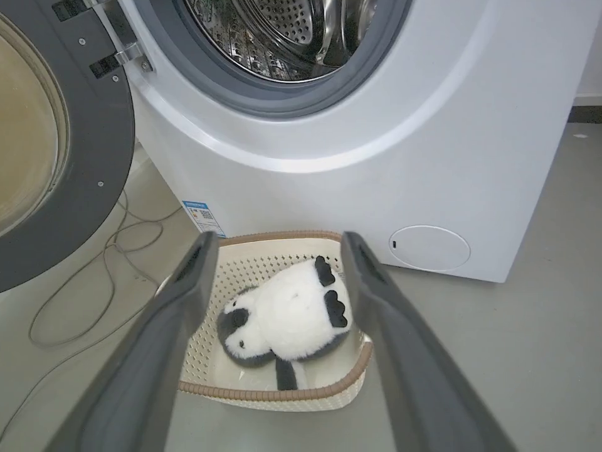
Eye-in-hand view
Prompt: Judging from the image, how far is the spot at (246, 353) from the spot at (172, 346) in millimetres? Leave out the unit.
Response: 428

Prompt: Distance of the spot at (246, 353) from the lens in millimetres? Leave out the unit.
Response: 461

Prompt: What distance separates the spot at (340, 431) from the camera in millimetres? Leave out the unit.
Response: 430

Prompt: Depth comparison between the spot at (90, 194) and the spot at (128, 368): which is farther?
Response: spot at (90, 194)

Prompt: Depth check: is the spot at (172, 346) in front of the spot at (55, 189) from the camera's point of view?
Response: yep

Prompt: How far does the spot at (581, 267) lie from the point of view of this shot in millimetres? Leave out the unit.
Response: 520

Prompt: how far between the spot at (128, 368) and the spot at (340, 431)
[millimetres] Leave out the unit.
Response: 459

